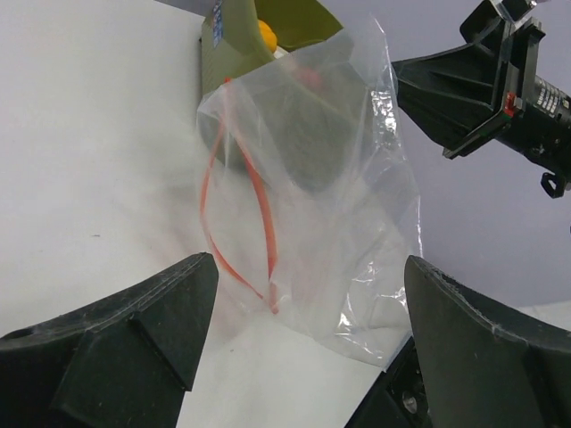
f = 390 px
Could you work out the distance between the surface at (x=255, y=19) and the surface at (x=206, y=346)? (in cm) Digits only. Answer: 38.0
i need the depth for the surface at (x=400, y=85)
(in cm) Digits only. Answer: 26.8
Give an estimate of the distance between the surface at (x=480, y=58) and the surface at (x=36, y=246). (in cm) Digits only. Answer: 38.3
Find the distance between the surface at (x=28, y=42) and the surface at (x=168, y=134). (in cm) Digits only. Answer: 16.8
For this photo, is the surface at (x=255, y=19) or the surface at (x=206, y=346) closer to the camera? Answer: surface at (x=206, y=346)
Pick the farther one: the surface at (x=480, y=58) or the surface at (x=168, y=134). Answer: surface at (x=168, y=134)
Guess how far the surface at (x=36, y=246) is from the lens. (in cm) Digits only. Answer: 33.2
